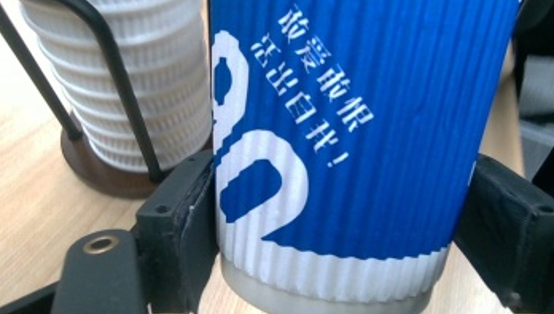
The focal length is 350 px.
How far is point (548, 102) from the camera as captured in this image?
1.203 meters

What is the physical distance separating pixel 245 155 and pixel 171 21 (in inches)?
4.54

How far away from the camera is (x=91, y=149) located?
0.224 meters

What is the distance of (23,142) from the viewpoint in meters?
0.238

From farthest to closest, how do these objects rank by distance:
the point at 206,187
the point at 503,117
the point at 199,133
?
the point at 503,117, the point at 199,133, the point at 206,187

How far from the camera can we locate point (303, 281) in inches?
2.64

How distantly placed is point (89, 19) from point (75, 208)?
0.126 m

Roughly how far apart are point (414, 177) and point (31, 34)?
35.8cm

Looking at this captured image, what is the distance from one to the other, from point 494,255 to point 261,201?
0.050 meters

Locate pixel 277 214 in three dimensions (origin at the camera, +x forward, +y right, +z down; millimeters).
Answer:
(65, 0, 11)

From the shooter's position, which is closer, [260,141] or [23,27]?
[260,141]

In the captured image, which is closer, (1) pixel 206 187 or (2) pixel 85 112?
(1) pixel 206 187

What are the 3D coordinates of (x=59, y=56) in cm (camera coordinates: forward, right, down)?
(15.7, -9.6, -4.4)

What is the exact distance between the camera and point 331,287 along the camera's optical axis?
0.218ft

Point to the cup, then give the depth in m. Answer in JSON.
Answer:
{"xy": [358, 120], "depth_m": 0.055}

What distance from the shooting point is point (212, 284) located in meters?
0.191

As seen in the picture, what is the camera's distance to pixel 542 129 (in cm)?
111.8

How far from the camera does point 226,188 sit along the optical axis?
0.072 metres
